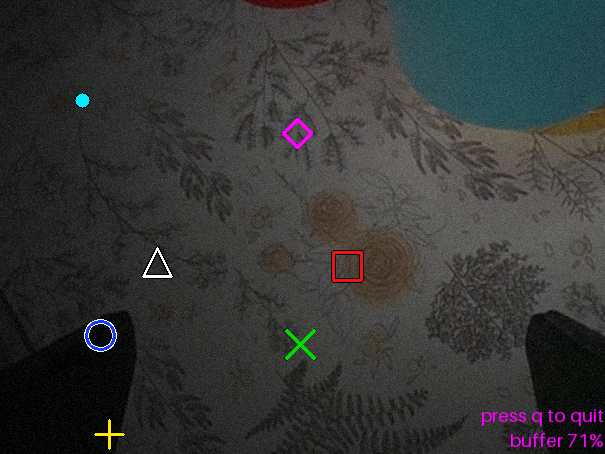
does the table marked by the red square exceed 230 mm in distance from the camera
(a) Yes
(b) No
a
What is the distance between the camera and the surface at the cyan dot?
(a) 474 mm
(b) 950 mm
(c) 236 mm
a
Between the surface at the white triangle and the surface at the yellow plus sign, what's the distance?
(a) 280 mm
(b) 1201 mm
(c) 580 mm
a
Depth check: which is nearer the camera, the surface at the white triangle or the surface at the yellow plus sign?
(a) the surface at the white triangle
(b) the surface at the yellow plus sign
b
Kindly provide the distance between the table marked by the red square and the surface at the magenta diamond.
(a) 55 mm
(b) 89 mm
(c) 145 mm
b
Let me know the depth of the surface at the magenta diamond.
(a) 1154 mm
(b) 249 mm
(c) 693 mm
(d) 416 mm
d
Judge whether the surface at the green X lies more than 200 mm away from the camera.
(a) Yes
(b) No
a
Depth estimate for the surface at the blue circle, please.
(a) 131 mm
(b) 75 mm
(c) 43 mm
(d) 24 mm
a
